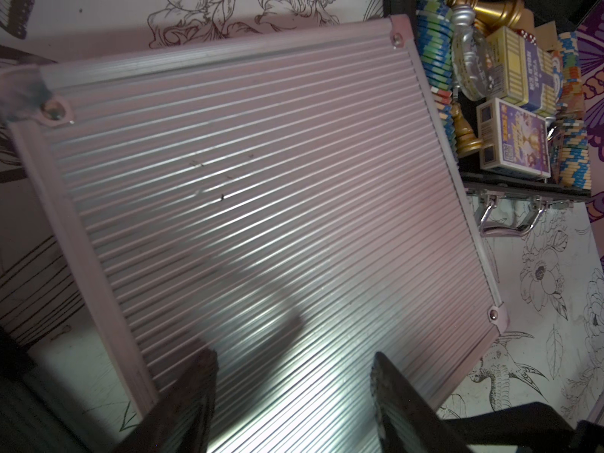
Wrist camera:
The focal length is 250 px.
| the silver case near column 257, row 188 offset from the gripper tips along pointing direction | 45 mm |
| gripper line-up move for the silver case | left by 17 mm, then up by 50 mm |
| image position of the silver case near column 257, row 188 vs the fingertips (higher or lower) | higher |
